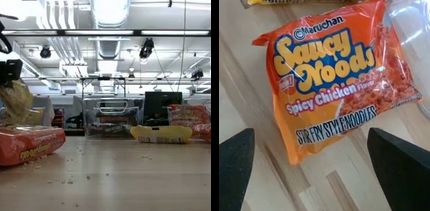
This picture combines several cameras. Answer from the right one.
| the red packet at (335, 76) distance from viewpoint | 19.4 centimetres |
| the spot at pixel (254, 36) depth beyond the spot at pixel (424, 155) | 13.2 centimetres |
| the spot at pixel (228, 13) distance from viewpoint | 20.9 centimetres |
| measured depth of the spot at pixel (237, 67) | 20.6 centimetres |
